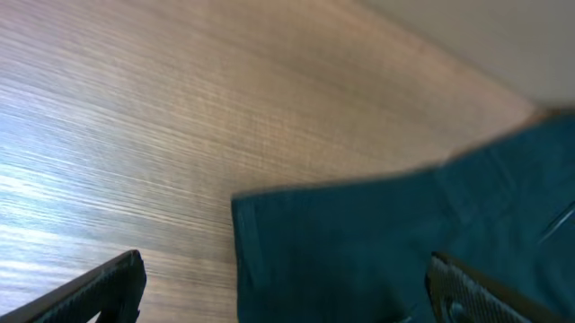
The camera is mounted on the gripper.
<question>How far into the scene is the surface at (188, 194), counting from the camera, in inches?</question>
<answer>6.6 inches.</answer>
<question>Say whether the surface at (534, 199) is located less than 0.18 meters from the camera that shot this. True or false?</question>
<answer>False.</answer>
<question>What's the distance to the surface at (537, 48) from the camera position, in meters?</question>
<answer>0.265 meters.</answer>
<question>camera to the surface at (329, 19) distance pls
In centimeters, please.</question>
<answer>24.8 centimeters.</answer>
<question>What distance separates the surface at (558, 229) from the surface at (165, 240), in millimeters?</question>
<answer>349 millimeters.</answer>
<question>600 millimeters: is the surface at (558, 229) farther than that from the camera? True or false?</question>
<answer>False.</answer>
